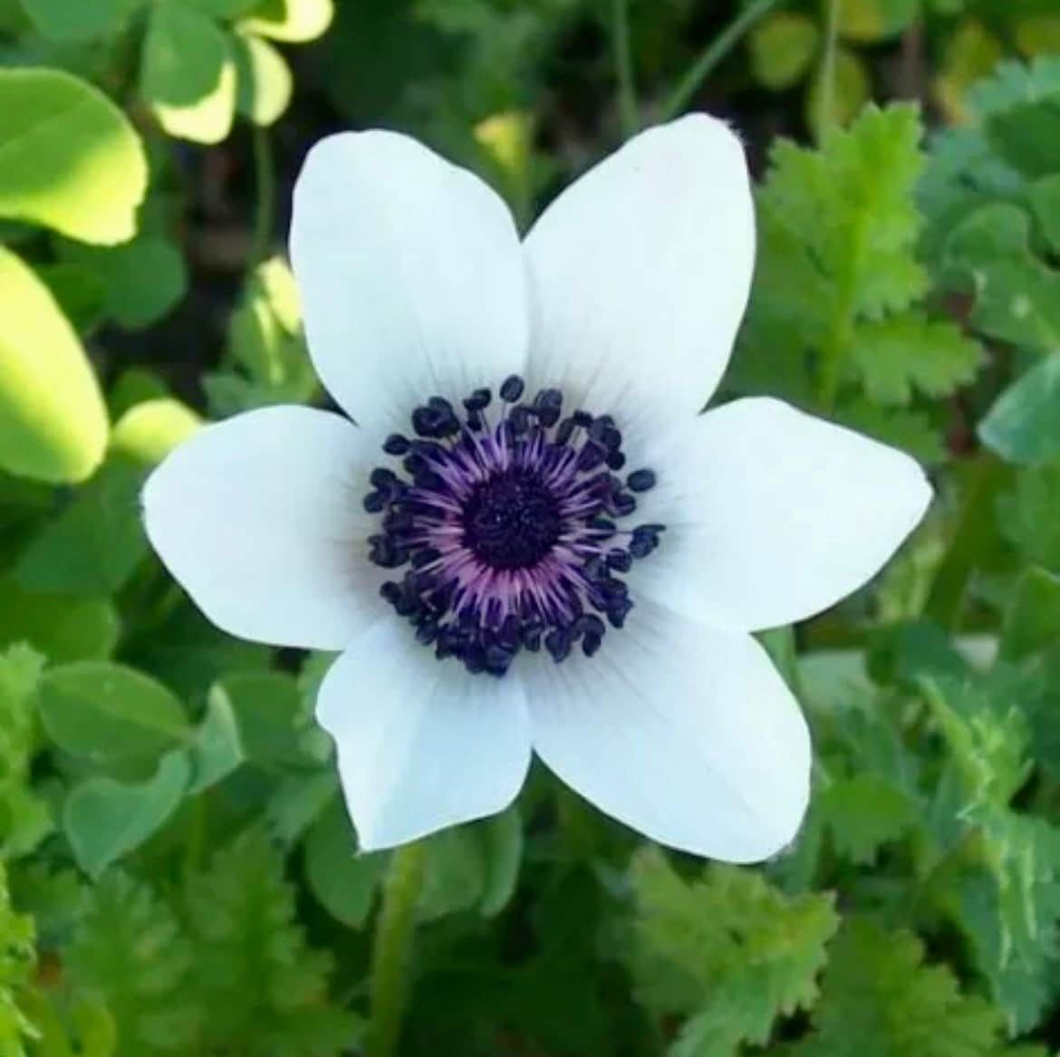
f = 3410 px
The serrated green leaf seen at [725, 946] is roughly 15 millimeters across.
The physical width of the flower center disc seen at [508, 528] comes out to 21 millimeters.
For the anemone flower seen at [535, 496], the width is 55 millimeters.
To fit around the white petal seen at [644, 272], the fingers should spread 15 millimeters.
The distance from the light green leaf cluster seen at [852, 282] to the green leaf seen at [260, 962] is 72 millimeters.
